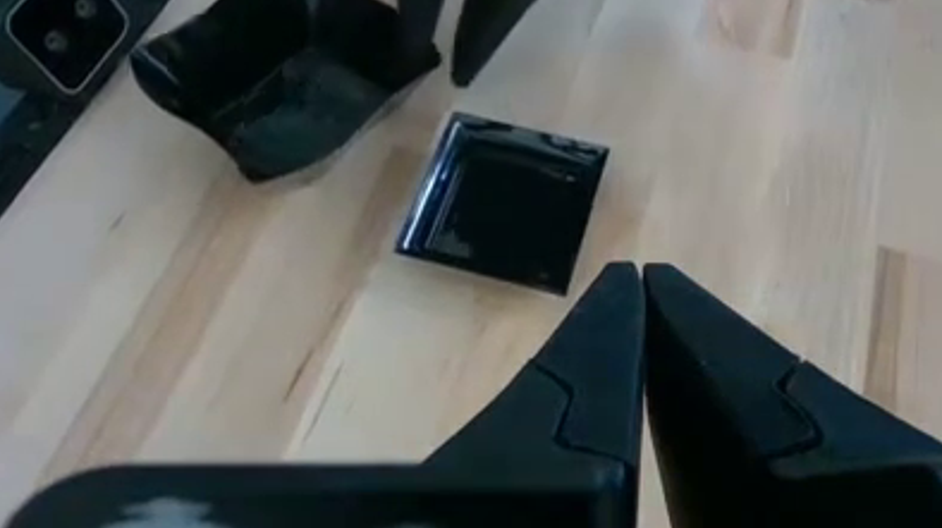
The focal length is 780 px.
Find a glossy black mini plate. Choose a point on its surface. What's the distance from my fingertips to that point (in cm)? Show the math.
Where the fingertips would meet: pixel (659, 304), depth ≈ 10.9 cm
Glossy black mini plate: pixel (500, 211), depth ≈ 28.2 cm
Ahead = object depth - fingertip depth = 28.2 - 10.9 = 17.3 cm
Right of the fingertips ≈ -4.1 cm
Down from the fingertips ≈ -0.4 cm
Total distance = sqrt(ahead^2 + right^2 + down^2) = sqrt(17.3^2 + (-4.1)^2 + (-0.4)^2) = 17.8 cm
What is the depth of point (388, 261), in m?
0.282
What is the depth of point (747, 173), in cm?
30.6
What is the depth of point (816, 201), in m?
0.301
